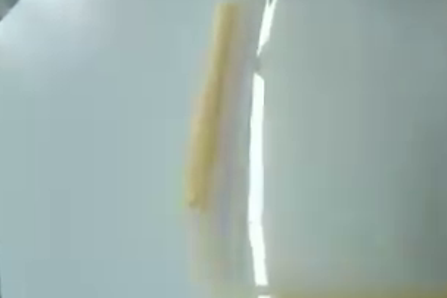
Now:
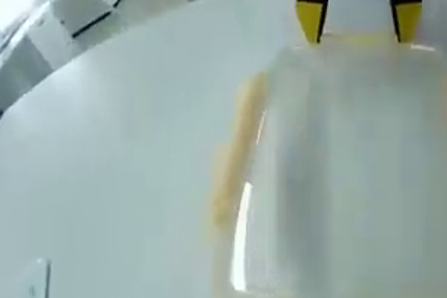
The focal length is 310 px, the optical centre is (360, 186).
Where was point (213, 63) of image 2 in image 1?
out of view
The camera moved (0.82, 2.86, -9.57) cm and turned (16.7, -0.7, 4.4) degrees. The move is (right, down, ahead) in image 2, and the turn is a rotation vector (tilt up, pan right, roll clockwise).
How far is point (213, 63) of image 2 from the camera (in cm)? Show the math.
Match in image 1: out of view, so can't triangulate
Estimated depth ≈ 31.3 cm
